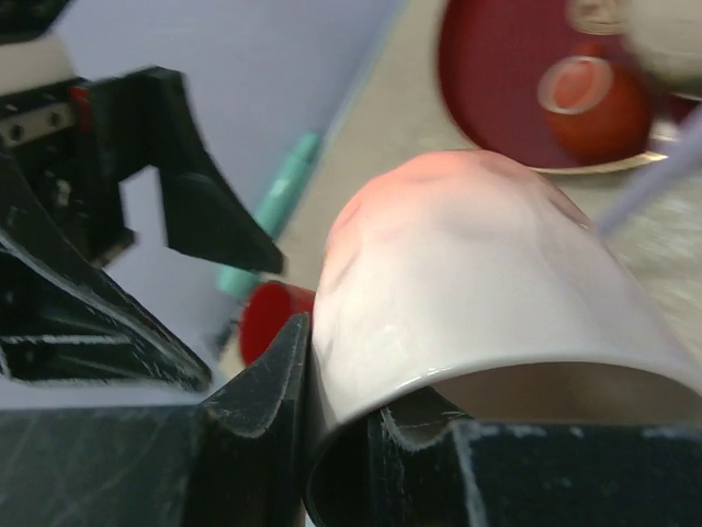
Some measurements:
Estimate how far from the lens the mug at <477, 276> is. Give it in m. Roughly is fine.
0.09 metres
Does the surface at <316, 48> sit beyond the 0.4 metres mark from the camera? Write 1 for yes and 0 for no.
1
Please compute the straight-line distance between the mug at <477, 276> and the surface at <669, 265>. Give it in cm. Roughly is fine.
27 centimetres
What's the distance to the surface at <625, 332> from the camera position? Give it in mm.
88 millimetres
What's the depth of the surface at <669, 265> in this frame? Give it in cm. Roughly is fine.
30 centimetres
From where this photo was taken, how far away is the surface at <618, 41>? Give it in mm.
347 millimetres
